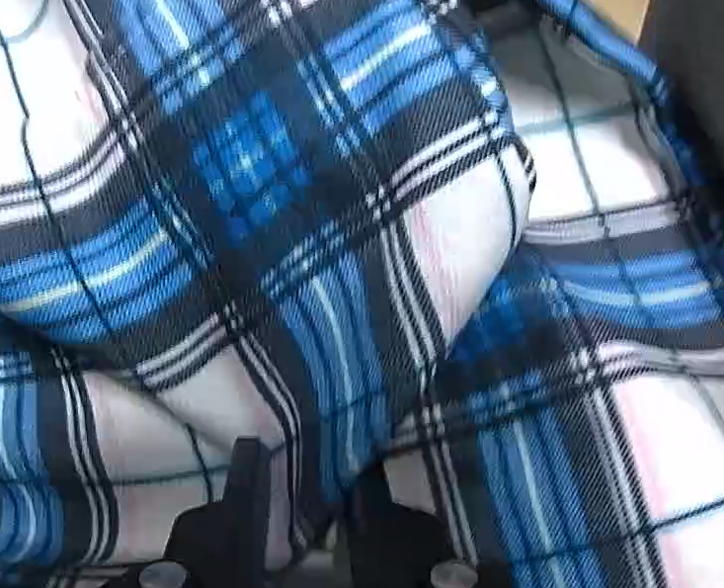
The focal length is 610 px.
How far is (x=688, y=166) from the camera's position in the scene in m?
0.13

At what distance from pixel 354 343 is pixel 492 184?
0.120ft

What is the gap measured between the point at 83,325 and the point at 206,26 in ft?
0.20

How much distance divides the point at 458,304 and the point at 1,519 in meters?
0.12

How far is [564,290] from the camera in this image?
0.12 meters

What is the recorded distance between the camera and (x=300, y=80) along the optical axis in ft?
0.34

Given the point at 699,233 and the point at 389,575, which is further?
the point at 699,233

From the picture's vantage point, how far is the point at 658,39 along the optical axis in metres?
0.13

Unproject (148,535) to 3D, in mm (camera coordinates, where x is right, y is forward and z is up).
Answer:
(-46, 120, -53)

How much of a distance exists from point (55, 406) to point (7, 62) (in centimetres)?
7.7

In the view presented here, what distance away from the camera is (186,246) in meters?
0.11

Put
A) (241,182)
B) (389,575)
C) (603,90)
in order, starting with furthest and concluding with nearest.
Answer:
(603,90)
(241,182)
(389,575)

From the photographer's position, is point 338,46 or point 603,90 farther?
point 603,90

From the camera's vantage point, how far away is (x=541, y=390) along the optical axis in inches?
4.29

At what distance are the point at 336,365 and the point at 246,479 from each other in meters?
0.03

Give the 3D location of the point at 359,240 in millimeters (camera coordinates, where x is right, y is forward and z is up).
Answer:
(0, 105, 9)

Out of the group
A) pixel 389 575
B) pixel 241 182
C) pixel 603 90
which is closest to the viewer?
pixel 389 575

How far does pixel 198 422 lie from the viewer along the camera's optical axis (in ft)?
0.38

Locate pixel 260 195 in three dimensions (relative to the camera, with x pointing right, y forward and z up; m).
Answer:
(-0.018, 0.105, 0.017)

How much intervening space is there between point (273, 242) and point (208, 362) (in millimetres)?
26

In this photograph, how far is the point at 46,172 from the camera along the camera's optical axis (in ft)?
0.35

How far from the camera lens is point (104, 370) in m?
0.12

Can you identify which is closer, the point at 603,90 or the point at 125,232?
the point at 125,232
